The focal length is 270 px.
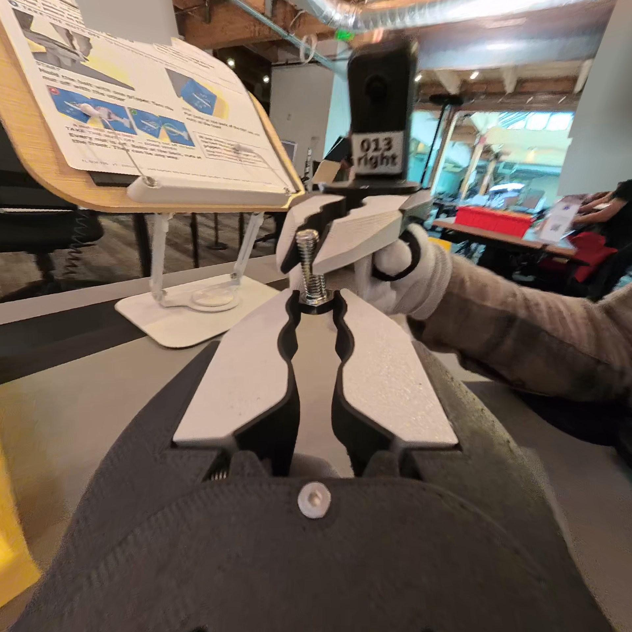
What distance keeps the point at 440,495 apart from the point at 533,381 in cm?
29.7

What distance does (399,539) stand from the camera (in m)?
0.044

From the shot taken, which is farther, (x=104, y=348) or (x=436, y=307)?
(x=104, y=348)

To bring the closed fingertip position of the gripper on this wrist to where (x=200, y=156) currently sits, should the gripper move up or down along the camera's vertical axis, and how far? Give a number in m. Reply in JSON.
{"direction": "up", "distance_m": 0.187}

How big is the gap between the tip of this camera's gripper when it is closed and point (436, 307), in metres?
0.160

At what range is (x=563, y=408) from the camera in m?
0.281

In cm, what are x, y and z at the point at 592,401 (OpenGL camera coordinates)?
(28.8, -8.9, -27.6)

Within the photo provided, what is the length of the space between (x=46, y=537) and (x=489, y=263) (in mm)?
2113

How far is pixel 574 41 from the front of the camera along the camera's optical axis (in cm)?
279.0

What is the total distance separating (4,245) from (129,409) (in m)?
1.486

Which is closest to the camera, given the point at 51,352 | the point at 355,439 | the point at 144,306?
the point at 355,439

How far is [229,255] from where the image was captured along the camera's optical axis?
2.950m

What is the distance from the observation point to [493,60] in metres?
3.209

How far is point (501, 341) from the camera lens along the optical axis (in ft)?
0.846

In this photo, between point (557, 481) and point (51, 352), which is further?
point (51, 352)

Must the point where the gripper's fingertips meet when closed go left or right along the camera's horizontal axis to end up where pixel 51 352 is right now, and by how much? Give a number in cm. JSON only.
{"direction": "left", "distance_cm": 28.6}

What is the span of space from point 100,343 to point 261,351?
1.053 ft

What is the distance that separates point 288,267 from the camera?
112 millimetres

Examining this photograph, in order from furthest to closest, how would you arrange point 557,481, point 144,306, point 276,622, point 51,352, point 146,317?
point 144,306, point 146,317, point 51,352, point 557,481, point 276,622

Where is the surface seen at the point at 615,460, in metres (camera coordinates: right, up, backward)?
(0.296, -0.143, -0.262)

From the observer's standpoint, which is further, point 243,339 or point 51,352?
point 51,352

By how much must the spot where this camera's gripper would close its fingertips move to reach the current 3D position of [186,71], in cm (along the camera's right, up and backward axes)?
(-17.7, 32.2, -21.8)

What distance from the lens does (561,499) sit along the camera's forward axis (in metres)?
0.220

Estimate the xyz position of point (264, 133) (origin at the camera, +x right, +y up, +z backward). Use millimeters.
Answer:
(-84, 300, -436)

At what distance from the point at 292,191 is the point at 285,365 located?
40.7 cm

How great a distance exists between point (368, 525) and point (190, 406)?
0.051 meters

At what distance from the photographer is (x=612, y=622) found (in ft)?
0.517
